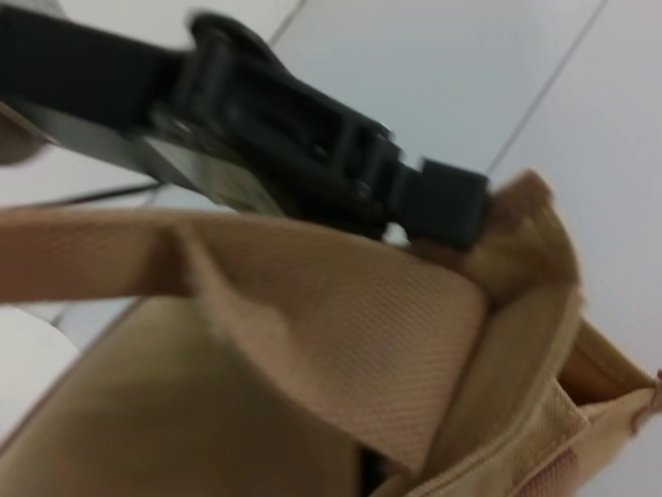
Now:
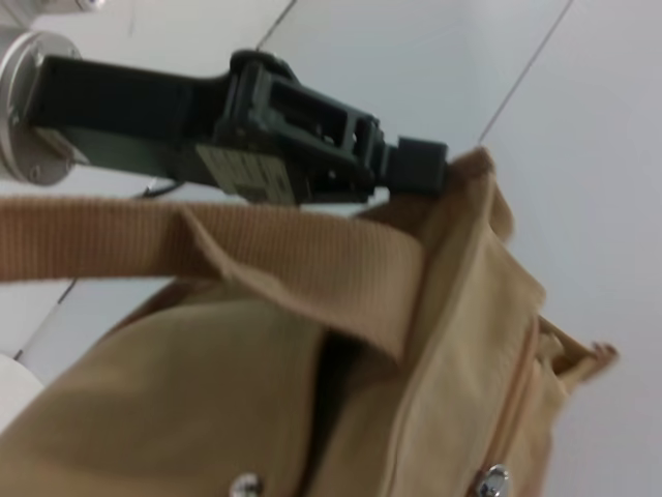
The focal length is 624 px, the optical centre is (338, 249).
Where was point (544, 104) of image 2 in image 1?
[605, 67]
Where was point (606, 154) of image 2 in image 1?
out of view
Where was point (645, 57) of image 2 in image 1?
out of view
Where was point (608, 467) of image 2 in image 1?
out of view
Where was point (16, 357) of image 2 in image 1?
[53, 323]
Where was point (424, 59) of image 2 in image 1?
[475, 19]
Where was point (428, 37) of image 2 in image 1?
out of view
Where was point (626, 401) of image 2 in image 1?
out of view
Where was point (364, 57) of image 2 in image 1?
[411, 17]
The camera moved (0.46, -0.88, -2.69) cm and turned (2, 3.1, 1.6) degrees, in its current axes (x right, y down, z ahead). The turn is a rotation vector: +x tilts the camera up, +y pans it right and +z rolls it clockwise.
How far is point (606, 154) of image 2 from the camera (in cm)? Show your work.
In image 1: out of view, so can't triangulate
Depth by eye ≈ 61.1 cm
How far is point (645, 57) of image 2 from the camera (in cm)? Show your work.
In image 1: out of view, so can't triangulate
Depth by eye ≈ 65.0 cm
